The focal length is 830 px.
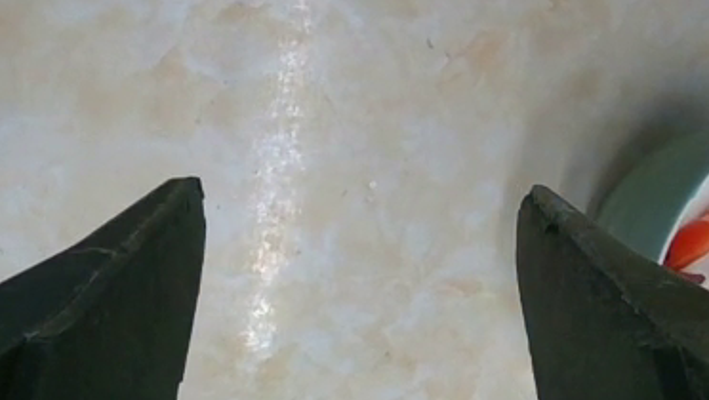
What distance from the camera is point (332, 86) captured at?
13.52 inches

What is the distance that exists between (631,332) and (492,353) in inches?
13.31

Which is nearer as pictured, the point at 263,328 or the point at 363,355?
the point at 263,328

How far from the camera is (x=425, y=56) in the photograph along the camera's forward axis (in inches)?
14.11

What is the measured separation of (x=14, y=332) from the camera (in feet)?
0.27

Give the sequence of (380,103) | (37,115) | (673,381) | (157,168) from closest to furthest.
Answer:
(673,381) → (37,115) → (157,168) → (380,103)

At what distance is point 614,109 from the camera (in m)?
0.41

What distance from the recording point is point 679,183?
0.36m

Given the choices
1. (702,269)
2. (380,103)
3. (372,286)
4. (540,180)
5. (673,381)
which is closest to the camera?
(673,381)

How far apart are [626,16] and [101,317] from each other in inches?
14.27

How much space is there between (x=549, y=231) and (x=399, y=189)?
247 millimetres

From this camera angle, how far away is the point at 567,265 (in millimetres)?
115

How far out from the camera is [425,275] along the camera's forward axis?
0.39 meters

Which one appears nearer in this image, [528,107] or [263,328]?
[263,328]

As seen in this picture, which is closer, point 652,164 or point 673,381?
point 673,381

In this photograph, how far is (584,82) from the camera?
0.40 metres

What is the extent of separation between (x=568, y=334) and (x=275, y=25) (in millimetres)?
237

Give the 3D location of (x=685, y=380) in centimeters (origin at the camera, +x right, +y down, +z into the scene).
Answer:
(3.0, 1.6, 7.6)

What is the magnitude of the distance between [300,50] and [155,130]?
0.218 ft

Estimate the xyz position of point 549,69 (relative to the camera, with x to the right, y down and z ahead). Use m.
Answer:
(0.093, -0.063, 0.389)

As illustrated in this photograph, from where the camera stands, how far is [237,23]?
31.9 centimetres

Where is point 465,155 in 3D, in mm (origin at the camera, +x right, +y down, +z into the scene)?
(51, -21, 381)

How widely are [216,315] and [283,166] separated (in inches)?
2.65
